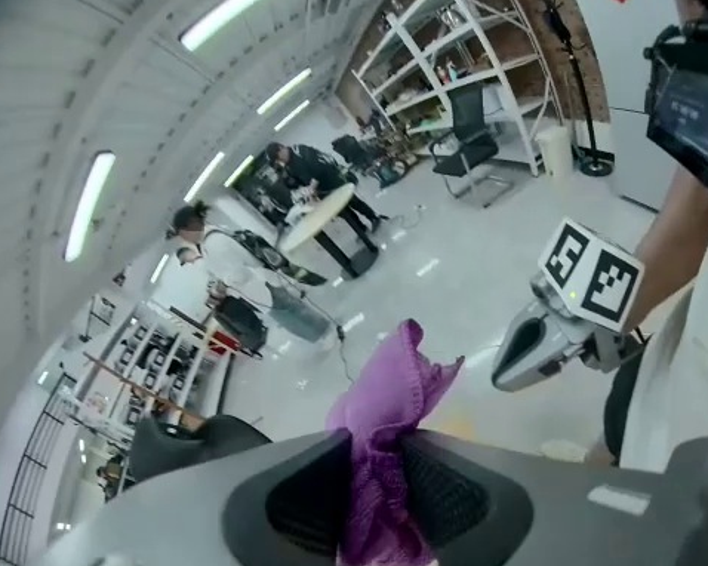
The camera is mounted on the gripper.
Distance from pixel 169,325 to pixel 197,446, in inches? 151.9 in
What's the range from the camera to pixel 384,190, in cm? 387.8 cm
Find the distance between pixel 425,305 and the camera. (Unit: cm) 158.5 cm
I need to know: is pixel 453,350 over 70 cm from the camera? yep
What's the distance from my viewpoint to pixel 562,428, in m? 0.586 m
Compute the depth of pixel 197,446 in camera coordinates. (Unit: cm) 36.8 cm
